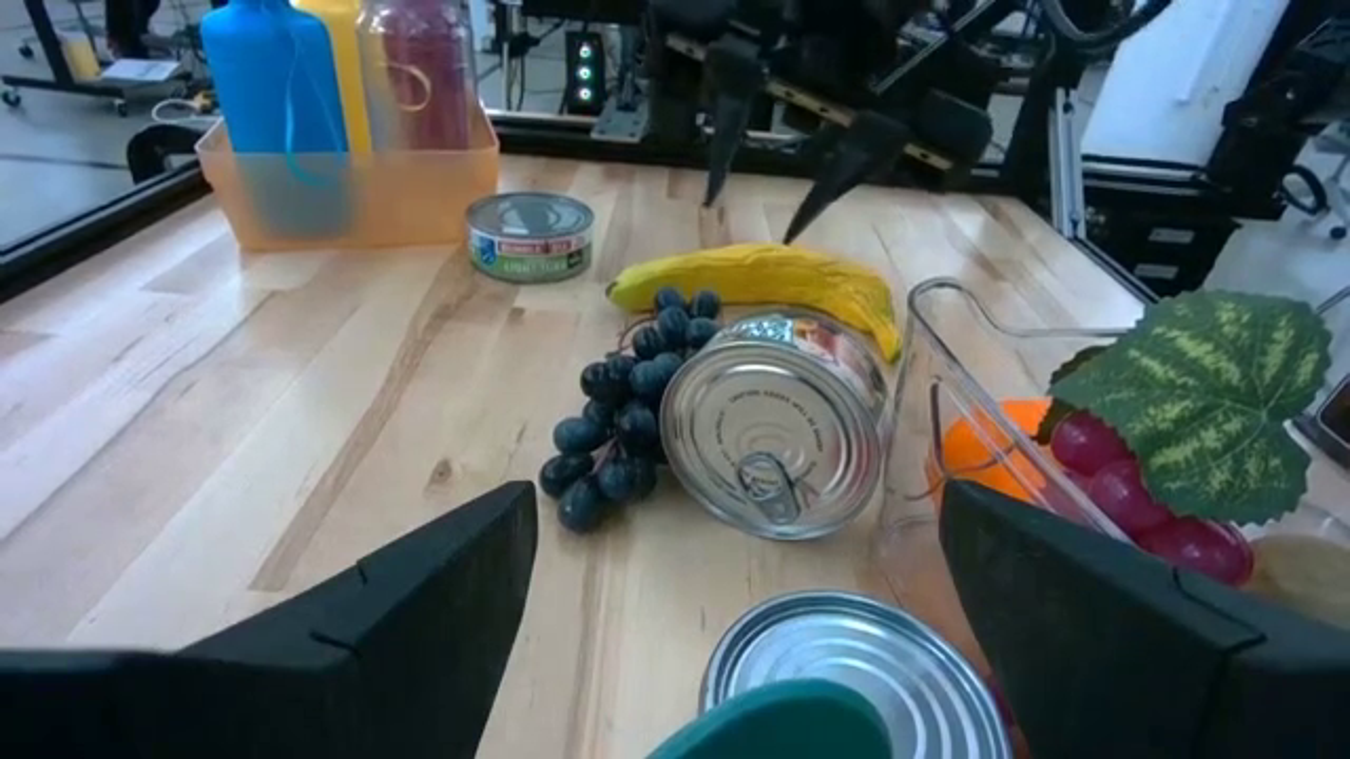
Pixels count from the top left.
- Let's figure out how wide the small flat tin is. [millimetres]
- About 79 mm
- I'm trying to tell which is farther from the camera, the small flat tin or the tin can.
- The small flat tin
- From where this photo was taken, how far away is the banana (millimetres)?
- About 437 mm
